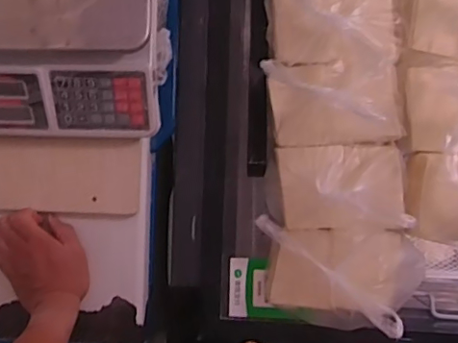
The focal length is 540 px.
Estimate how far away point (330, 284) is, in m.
0.649
